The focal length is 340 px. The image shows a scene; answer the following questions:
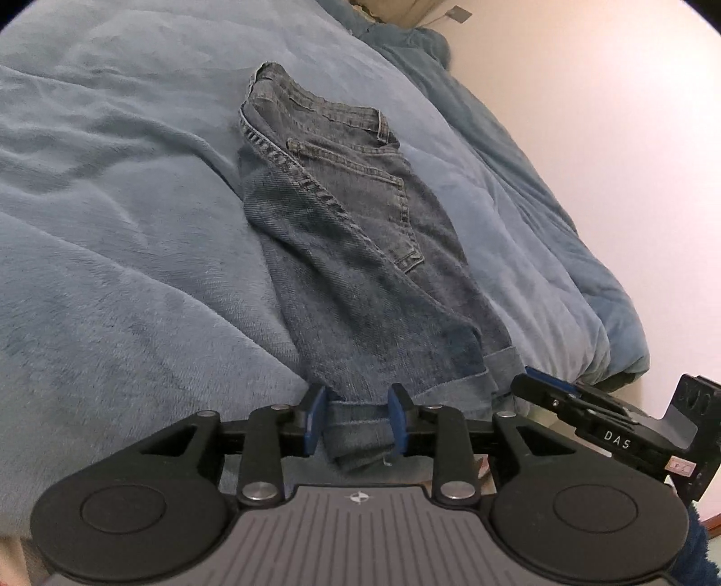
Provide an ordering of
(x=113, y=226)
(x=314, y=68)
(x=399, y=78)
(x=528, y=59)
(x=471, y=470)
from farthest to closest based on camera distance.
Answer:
(x=528, y=59), (x=399, y=78), (x=314, y=68), (x=113, y=226), (x=471, y=470)

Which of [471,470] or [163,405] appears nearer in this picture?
[471,470]

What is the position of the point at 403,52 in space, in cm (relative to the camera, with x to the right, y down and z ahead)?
(16.4, -112.1, 108.8)

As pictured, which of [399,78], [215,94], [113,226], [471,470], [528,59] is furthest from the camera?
[528,59]

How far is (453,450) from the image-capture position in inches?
3.07

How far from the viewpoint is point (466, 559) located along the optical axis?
0.04 m

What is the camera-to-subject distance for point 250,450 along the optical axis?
0.08 metres

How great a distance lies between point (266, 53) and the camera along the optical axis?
1.116ft

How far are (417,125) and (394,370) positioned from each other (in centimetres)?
40.6

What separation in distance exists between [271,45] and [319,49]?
9.7cm

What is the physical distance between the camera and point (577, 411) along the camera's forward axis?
19.8 cm

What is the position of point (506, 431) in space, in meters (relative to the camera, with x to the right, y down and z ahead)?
(0.040, 0.032, 0.085)

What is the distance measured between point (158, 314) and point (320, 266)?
0.297 feet

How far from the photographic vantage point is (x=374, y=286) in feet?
0.62

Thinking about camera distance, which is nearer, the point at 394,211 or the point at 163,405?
the point at 163,405

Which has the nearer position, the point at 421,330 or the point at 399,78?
the point at 421,330

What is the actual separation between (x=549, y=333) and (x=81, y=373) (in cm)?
45.0

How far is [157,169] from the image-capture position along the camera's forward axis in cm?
17.7

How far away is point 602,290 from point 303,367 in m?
0.79

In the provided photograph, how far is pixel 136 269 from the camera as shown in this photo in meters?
0.14

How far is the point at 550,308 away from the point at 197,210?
0.43 m

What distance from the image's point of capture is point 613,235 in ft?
2.69

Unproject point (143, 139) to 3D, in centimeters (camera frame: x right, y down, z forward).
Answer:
(-16.0, -12.9, 18.0)
